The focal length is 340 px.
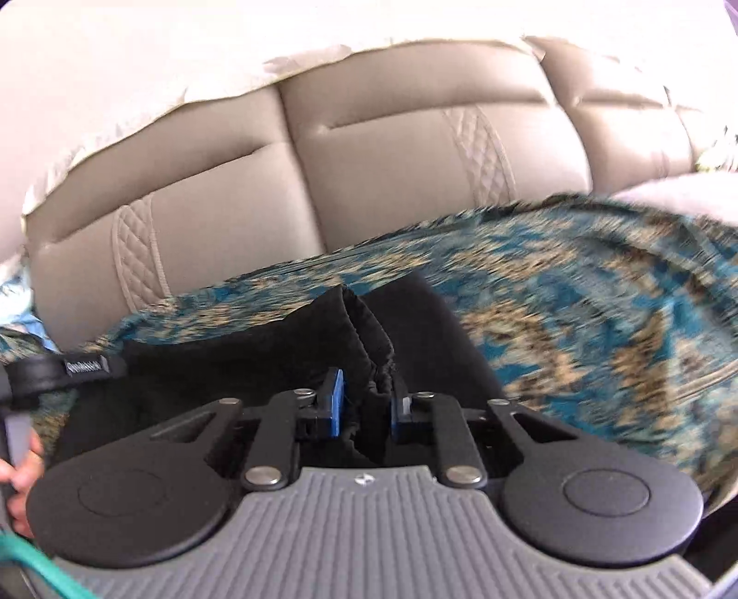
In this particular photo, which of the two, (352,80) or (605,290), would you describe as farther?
(352,80)

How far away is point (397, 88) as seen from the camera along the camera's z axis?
1.969ft

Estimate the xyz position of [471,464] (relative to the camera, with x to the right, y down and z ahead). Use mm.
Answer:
(21, 34, 60)

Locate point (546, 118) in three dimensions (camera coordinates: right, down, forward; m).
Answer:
(0.422, -0.406, 0.642)

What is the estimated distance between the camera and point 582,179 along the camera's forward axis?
25.82 inches

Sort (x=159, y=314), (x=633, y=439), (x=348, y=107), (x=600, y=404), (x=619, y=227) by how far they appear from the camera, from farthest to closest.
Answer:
(x=348, y=107), (x=159, y=314), (x=619, y=227), (x=600, y=404), (x=633, y=439)

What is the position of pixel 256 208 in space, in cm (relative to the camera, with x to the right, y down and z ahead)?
(-18.7, -14.6, 56.3)

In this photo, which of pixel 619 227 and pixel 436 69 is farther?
pixel 436 69

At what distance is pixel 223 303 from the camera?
466mm

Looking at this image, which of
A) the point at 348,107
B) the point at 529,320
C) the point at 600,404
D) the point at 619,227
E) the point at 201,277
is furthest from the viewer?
the point at 348,107

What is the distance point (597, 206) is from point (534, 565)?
59.8 centimetres

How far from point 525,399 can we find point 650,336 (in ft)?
0.365

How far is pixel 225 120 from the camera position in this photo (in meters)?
0.567

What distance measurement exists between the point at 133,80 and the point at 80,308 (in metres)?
0.516

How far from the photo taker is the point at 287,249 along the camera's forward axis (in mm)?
577

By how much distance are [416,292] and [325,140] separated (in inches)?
17.90

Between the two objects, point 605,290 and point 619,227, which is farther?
point 619,227

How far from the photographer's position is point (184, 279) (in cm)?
53.8

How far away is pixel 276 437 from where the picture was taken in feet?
0.230

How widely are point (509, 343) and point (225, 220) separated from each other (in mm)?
499

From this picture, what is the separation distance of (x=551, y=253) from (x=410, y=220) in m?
0.302

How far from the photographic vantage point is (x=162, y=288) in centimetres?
53.1

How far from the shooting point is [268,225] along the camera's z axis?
0.567m
